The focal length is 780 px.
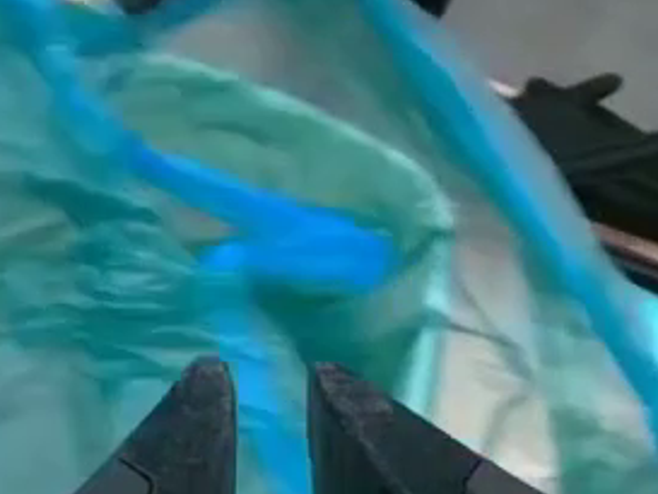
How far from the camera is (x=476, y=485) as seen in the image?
0.235 ft

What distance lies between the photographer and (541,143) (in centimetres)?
66.7

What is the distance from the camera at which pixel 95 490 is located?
0.07 metres

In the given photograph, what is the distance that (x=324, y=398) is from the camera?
3.65 inches

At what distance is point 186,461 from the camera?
72 millimetres

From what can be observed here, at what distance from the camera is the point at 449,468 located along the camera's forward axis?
75mm

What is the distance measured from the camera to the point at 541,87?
0.74 meters
